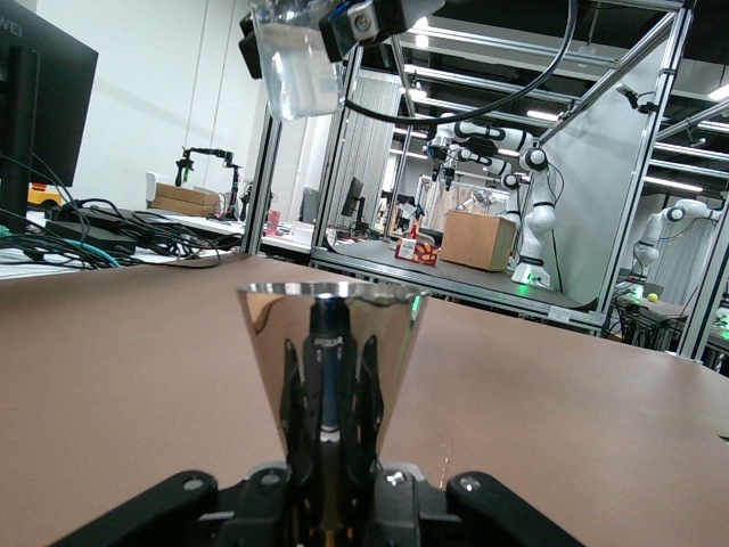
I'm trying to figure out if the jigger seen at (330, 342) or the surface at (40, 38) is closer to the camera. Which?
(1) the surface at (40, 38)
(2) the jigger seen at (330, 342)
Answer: 2
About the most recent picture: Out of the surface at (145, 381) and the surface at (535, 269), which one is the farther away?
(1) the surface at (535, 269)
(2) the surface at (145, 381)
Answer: 1
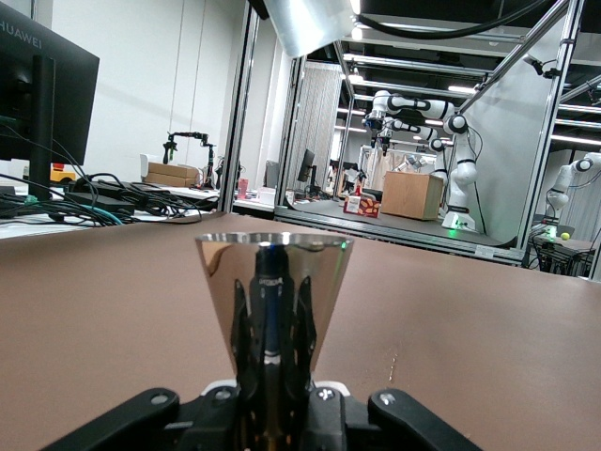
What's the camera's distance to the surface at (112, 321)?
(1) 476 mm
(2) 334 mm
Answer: 2
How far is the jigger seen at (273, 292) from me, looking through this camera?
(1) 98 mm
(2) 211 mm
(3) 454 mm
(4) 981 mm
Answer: 1
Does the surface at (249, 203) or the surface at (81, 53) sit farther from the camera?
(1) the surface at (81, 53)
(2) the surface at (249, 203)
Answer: 2
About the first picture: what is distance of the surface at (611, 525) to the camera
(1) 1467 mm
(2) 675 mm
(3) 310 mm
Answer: 3
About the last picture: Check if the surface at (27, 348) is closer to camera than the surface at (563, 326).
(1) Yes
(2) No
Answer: 1
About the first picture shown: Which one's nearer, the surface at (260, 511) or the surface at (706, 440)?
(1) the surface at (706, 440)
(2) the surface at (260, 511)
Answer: 2
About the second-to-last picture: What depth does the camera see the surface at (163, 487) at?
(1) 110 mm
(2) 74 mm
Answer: 1
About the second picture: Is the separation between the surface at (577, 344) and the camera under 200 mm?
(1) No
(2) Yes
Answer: 1
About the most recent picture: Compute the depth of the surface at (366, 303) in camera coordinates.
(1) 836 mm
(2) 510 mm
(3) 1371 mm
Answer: 2
